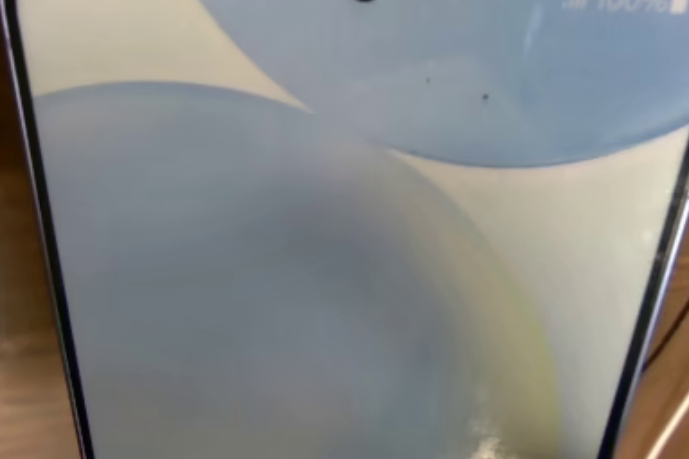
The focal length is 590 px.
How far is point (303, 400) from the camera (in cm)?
7.9
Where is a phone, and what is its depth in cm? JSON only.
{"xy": [367, 159], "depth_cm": 6.6}
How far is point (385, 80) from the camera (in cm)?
6.3
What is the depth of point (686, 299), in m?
0.439
